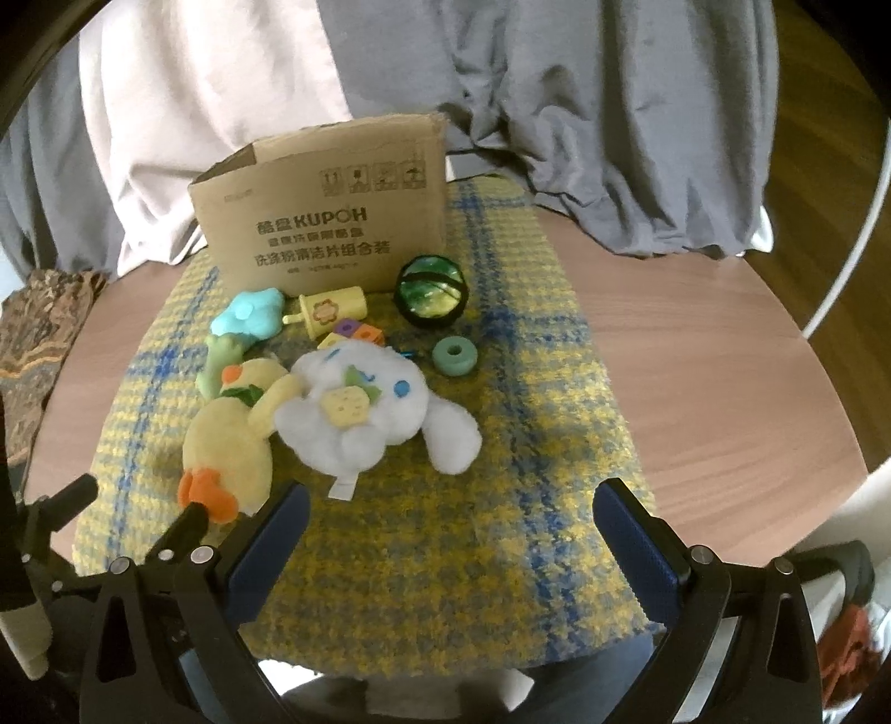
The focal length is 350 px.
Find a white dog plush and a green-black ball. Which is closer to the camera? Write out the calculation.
White dog plush: pixel (373, 412), depth ≈ 18.1 cm
Green-black ball: pixel (430, 290), depth ≈ 25.2 cm
Compare the depths: 18.1 < 25.2
Closer: white dog plush
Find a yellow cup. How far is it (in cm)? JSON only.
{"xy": [332, 309], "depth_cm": 26.9}
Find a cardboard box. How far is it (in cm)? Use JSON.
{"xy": [329, 223], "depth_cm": 25.1}
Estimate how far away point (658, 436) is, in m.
0.233
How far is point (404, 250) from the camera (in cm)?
27.8
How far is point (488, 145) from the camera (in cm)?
44.4
